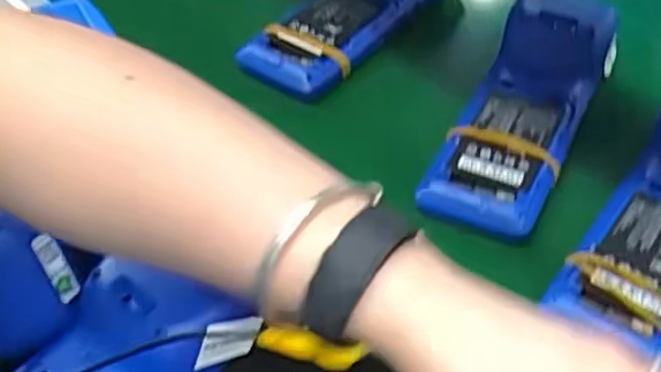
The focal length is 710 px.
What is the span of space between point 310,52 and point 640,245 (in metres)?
0.29

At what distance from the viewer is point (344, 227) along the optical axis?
25.2 cm

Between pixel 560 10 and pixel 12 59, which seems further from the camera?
pixel 560 10

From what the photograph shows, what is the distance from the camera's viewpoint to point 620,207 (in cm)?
43.9

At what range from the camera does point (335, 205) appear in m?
0.26

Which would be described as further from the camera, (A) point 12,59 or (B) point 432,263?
(A) point 12,59

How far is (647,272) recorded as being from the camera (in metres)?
0.39

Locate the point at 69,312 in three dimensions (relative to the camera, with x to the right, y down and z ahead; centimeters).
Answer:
(-13.7, 6.9, 40.1)

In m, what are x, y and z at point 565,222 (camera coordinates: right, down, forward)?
(0.199, 0.030, 0.575)

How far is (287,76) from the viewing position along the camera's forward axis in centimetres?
53.7

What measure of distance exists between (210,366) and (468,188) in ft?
0.65

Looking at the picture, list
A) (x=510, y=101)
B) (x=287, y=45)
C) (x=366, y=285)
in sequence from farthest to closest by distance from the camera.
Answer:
(x=287, y=45) > (x=510, y=101) > (x=366, y=285)

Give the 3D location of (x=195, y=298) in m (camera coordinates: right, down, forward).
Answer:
(-0.066, 0.057, 0.363)

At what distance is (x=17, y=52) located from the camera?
282 millimetres

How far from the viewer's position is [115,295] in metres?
0.37

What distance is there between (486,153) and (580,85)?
10.3 cm

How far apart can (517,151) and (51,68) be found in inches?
11.72

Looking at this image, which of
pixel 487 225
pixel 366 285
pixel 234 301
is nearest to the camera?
pixel 366 285

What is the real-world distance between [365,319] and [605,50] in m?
0.39

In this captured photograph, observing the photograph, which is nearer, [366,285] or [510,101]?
[366,285]

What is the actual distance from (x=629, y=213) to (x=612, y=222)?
0.01m

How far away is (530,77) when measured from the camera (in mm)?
510

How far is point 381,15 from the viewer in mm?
591
